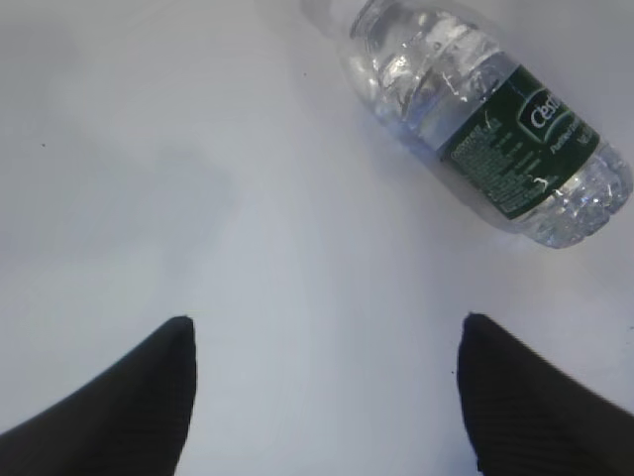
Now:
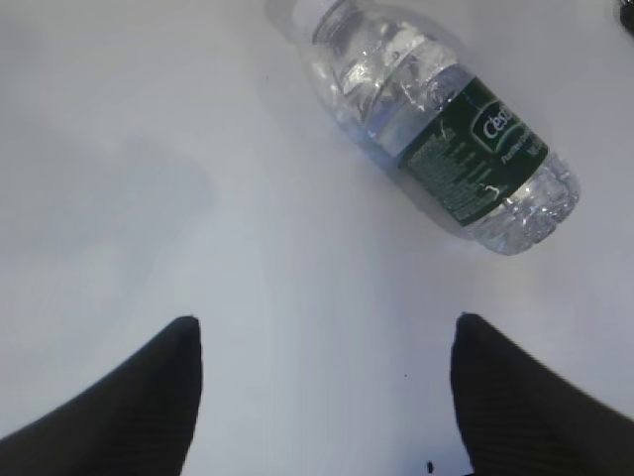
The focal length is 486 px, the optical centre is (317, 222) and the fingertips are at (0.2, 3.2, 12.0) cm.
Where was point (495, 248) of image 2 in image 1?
[544, 241]
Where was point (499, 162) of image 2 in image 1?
[548, 152]
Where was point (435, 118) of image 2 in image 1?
[479, 109]
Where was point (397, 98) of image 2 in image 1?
[438, 90]
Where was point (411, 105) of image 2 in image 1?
[453, 96]
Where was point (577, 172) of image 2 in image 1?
[629, 161]
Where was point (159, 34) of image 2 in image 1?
[199, 34]
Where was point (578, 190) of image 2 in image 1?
[631, 180]
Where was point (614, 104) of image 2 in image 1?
out of view
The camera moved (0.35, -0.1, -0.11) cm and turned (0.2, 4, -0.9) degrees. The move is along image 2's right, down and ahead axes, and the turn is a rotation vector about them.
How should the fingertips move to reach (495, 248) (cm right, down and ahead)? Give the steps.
Match in image 1: (544, 241)
Lens distortion: small
Without the rotation = (544, 241) rotated by (-0.2, -4, 0.9) degrees = (504, 245)
Shift in x = 504 - 495 = 9 px, too small to triangulate
Depth by eye ≈ 26.3 cm
Right of the camera = (x - centre x) · depth / focal length = (495 - 317) · 26.3 / 486 = 9.6 cm
Down from the camera = (y - centre y) · depth / focal length = (248 - 222) · 26.3 / 486 = 1.4 cm
Offset = (right, down, depth) - fingertips = (9.6, 1.4, 26.3) - (0.2, 3.2, 12.0) = (9.4, -1.8, 14.3) cm
Between the fingers? no
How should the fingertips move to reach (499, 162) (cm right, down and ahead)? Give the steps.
Match in image 1: (548, 152)
Lens distortion: small, but the parallax is too slight for a reliable depth
Depth by eye ≈ 23.6 cm
Right of the camera = (x - centre x) · depth / focal length = (499 - 317) · 23.6 / 486 = 8.8 cm
Down from the camera = (y - centre y) · depth / focal length = (162 - 222) · 23.6 / 486 = -2.9 cm
Offset = (right, down, depth) - fingertips = (8.8, -2.9, 23.6) - (0.2, 3.2, 12.0) = (8.6, -6.1, 11.6) cm
Between the fingers? no
